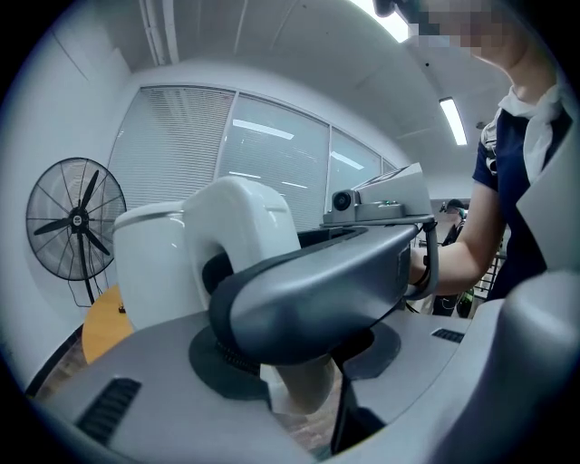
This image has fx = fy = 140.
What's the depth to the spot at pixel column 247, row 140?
Roughly 1.059 meters.
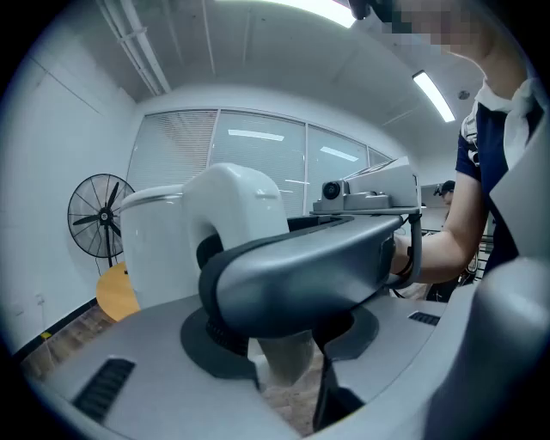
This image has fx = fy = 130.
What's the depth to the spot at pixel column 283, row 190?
Roughly 1.395 meters.
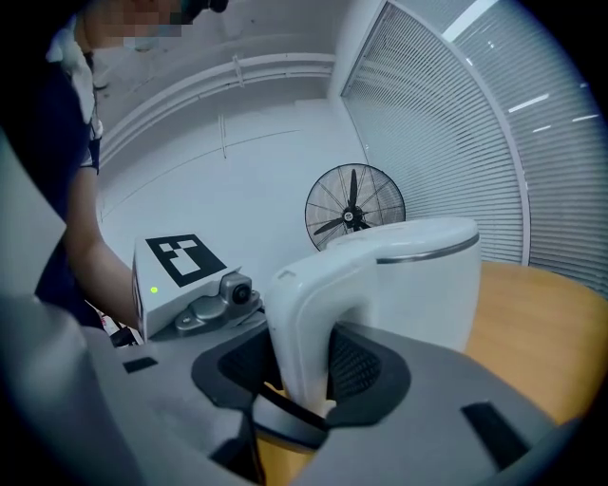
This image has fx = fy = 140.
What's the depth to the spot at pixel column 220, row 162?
Roughly 1.276 meters.
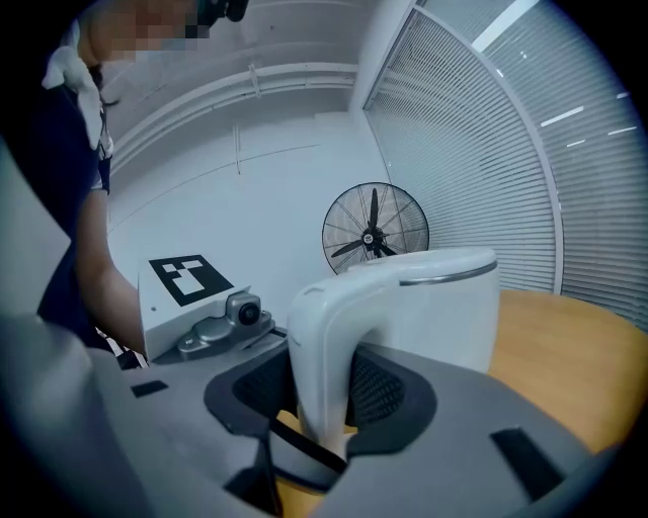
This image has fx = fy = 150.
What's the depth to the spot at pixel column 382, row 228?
Roughly 1.000 meters.
